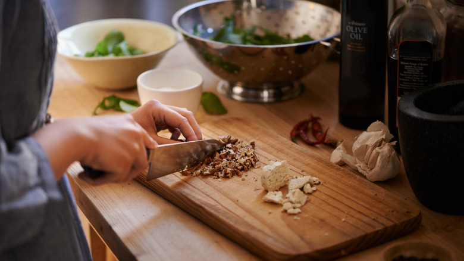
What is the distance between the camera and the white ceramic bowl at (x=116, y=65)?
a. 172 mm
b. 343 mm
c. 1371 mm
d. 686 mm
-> c.
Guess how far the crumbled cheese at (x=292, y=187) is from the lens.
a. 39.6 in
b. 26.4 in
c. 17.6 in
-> a.
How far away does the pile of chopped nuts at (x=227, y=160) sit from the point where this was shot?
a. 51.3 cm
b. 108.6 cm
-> b.
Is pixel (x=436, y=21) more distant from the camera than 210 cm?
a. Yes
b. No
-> b.
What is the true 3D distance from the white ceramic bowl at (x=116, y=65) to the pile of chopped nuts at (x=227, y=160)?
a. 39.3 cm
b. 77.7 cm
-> a.
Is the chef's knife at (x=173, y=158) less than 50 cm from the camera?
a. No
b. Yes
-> a.
